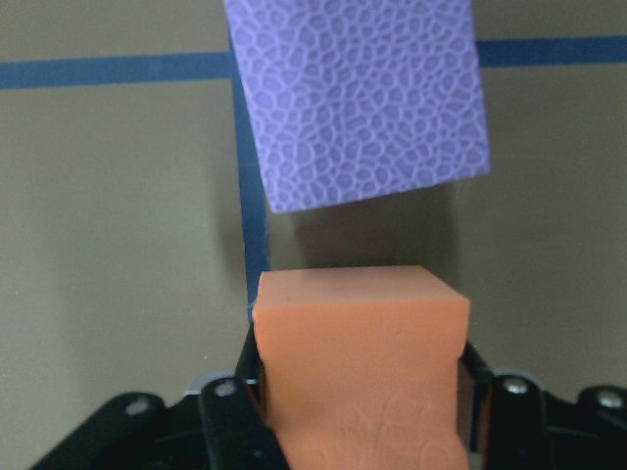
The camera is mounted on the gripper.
The z-distance from the camera to the purple block seen at [359, 97] is 0.114 metres.
For the jaws to point directly at the orange block seen at [362, 333], the camera frame direction is up.
